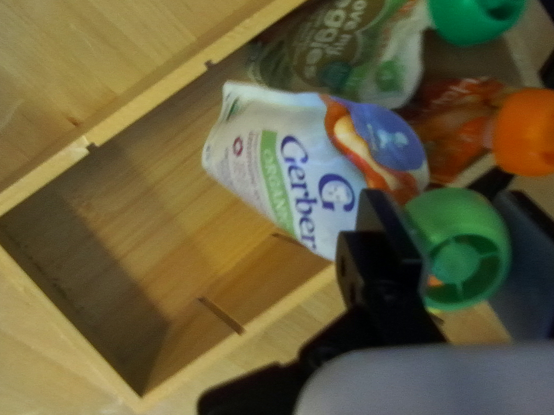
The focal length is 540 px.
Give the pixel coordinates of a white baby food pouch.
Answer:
(265, 162)

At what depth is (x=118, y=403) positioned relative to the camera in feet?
1.032

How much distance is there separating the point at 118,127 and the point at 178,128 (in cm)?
7.9

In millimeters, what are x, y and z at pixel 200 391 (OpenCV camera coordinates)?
(-49, 117, 339)

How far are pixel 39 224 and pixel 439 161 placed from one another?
0.198 metres

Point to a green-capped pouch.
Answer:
(353, 38)

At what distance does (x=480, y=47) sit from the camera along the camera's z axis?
0.907 ft

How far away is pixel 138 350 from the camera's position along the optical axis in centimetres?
30.2

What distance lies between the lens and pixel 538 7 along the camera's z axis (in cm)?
43.6

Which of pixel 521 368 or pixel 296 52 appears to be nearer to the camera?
pixel 521 368

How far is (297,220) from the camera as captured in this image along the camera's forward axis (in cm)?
20.6

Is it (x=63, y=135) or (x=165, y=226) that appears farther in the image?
(x=165, y=226)

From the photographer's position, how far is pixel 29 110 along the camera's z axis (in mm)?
275

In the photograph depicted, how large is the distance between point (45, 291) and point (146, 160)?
9.2 cm

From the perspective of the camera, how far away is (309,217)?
20.0 cm

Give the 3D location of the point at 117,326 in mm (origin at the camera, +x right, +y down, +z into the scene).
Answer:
(-91, 68, 299)

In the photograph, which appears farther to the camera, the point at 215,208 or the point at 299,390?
the point at 215,208

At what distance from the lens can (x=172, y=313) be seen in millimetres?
313

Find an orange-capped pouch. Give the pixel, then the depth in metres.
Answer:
[457,120], 0.236 metres

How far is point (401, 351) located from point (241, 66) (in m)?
0.249
